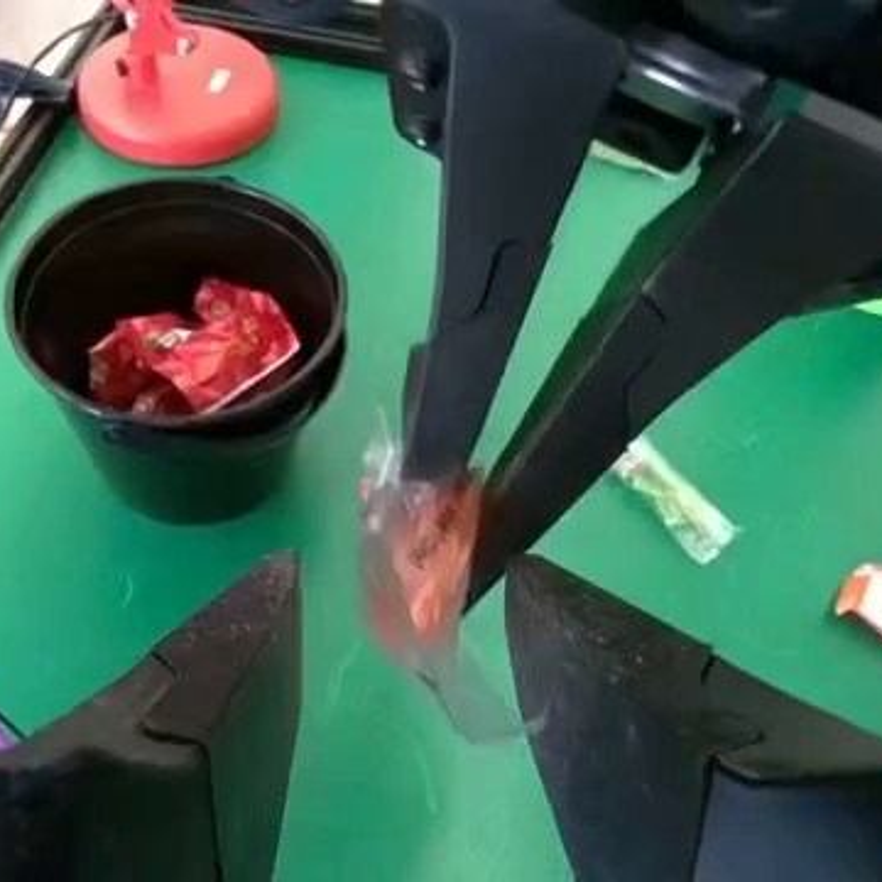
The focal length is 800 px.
what in-plane offset gets the end effector aligned with the black cup at (123,253) in the wrist cam view
Give it in millimetres. Use a full sentence. -> The alignment correction needed for the black cup at (123,253) in the gripper's frame is 119 millimetres left and 11 millimetres up.
Along the tool's pointing axis, how far past the tip is the black cup at (123,253), in millimetres? Use a full sentence. -> The approach depth from the fingertips to the black cup at (123,253) is about 315 millimetres.
